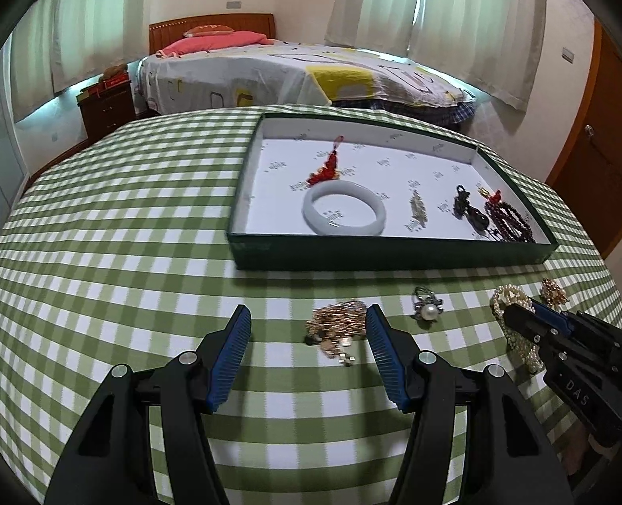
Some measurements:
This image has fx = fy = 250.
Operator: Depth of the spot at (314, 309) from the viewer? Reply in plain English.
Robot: Looking through the camera, the spot at (314, 309) is about 0.145 m away.
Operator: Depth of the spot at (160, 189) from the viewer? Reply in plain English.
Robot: Looking through the camera, the spot at (160, 189) is about 0.207 m away.
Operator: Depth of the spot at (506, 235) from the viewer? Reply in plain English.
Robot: Looking through the camera, the spot at (506, 235) is about 0.207 m away.
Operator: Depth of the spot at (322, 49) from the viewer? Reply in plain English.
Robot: Looking through the camera, the spot at (322, 49) is about 1.110 m away.
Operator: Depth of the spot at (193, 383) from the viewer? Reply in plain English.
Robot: Looking through the camera, the spot at (193, 383) is about 0.065 m away.
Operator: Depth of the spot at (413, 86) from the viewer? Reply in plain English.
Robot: Looking through the camera, the spot at (413, 86) is about 0.730 m away.
